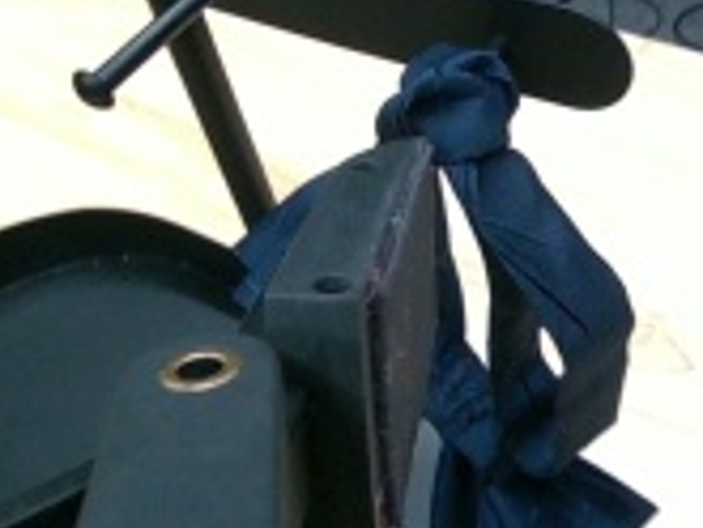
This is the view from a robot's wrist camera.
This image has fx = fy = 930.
From the camera, how far is pixel column 321, row 36? Report lengths in inches.
Answer: 7.8
Compute the depth of pixel column 585, row 31 in camera coordinates. Report lengths in inches.
Answer: 6.2
whats closer to the camera pixel column 198, row 257 or pixel column 615, row 436
Answer: pixel column 615, row 436
please estimate depth for pixel column 168, row 432
Report lengths in inches.
Answer: 2.7
Tell me the distance from the viewpoint to pixel column 134, row 155. Report lengths in inches.
Answer: 18.5
How far into the scene is pixel column 57, row 129, counting from the camera? Report lengths in inches.
Answer: 19.6
